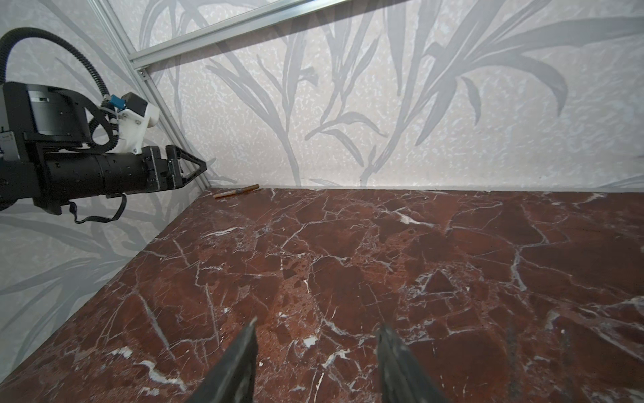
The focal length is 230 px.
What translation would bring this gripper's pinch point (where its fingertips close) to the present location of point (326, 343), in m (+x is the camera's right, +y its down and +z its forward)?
(0.020, 0.144, 0.242)

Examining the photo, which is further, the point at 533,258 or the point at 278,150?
the point at 278,150

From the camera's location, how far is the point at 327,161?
25.03 inches

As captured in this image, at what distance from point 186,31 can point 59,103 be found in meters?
0.398

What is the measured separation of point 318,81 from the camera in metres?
0.520

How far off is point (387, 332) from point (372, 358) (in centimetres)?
28.0

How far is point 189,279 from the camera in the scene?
0.501 meters

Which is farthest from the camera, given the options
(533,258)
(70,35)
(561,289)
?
(70,35)

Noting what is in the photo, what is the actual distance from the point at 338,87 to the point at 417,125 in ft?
0.639

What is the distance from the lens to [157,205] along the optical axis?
72.4 cm

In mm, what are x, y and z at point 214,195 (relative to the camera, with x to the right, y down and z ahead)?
(-329, -23, 754)

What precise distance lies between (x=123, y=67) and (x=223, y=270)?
23.70 inches

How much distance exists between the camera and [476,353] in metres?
0.286

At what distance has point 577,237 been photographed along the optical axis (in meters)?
0.366

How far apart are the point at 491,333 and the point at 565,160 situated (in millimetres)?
385

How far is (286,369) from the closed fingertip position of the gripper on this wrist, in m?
0.288

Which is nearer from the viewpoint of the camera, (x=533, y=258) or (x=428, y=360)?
(x=428, y=360)

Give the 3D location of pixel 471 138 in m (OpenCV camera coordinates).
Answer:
(0.337, -0.129, 0.482)

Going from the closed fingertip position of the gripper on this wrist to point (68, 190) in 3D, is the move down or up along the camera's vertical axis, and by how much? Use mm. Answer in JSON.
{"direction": "up", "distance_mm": 65}

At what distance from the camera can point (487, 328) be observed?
302mm

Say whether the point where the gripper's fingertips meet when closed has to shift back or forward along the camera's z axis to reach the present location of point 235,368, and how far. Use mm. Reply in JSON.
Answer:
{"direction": "back", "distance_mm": 26}

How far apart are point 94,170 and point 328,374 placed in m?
0.405

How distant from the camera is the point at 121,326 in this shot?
1.469ft

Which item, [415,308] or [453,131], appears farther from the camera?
[453,131]

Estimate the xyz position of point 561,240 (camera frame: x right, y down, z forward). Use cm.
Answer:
(40.5, 5.7, 36.9)

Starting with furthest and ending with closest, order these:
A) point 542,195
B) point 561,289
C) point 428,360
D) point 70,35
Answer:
point 70,35 → point 542,195 → point 561,289 → point 428,360

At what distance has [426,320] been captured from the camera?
0.327 metres
